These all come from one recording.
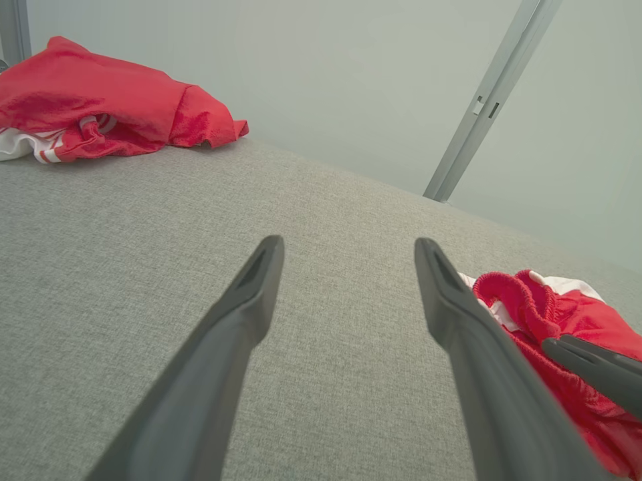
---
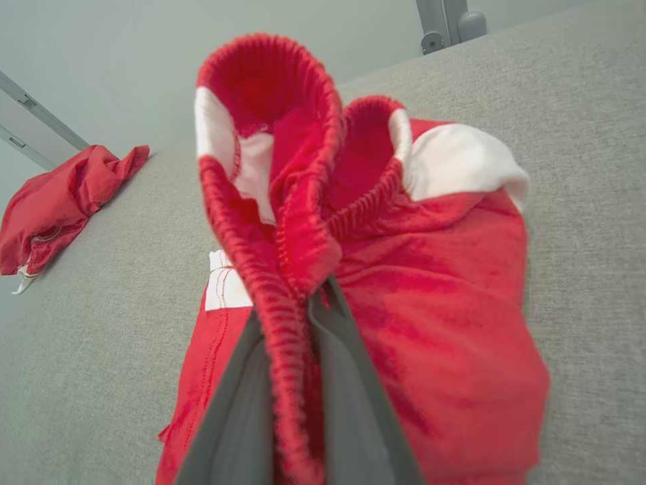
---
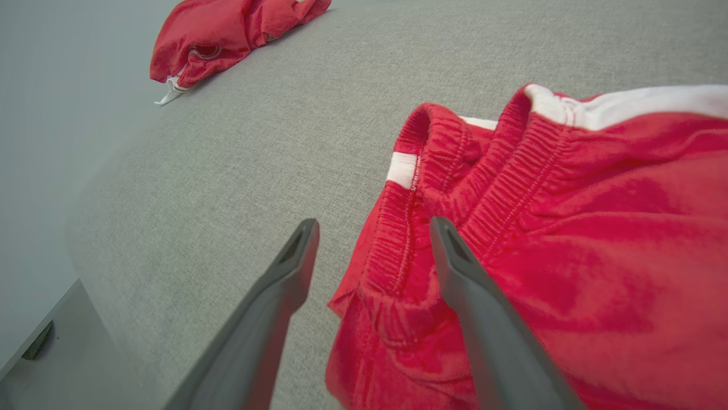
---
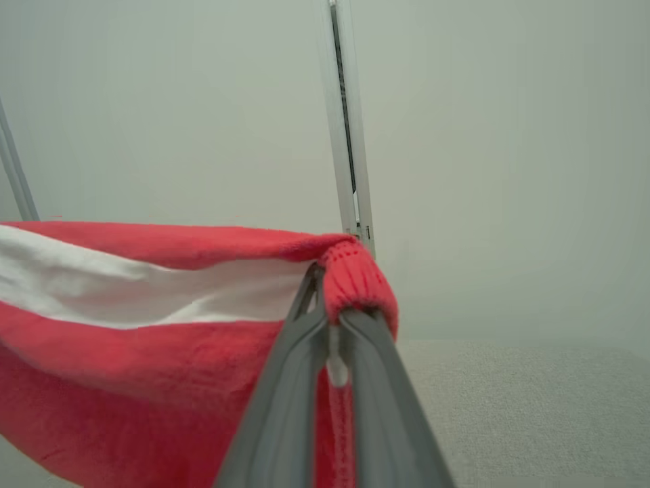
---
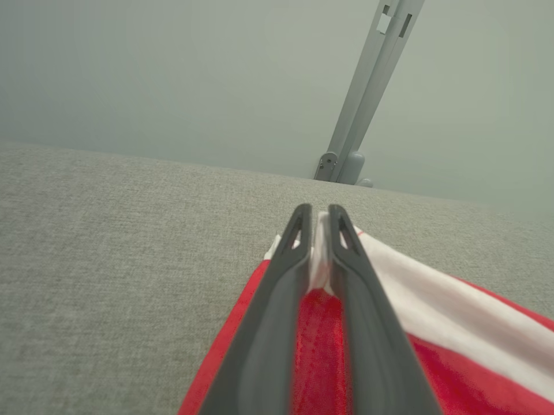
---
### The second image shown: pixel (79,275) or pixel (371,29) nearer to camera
pixel (79,275)

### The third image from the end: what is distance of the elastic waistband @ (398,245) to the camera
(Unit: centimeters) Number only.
12.0

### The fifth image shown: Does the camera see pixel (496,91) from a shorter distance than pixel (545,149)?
Yes

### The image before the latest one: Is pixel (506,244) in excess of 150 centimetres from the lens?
No

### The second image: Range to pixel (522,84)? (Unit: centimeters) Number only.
24.0

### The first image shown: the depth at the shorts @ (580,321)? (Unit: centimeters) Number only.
26.3

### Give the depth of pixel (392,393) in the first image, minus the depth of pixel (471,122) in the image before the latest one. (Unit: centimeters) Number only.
-51.9

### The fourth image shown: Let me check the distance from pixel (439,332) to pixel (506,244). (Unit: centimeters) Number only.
27.7

